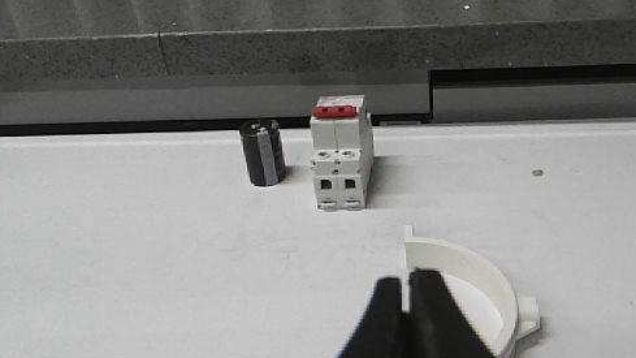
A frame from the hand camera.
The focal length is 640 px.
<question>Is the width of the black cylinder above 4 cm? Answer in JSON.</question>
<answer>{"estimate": false}</answer>
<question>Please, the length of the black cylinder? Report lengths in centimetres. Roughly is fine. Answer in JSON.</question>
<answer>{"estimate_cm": 5}</answer>
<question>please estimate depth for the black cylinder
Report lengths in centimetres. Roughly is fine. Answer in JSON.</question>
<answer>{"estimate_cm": 49}</answer>
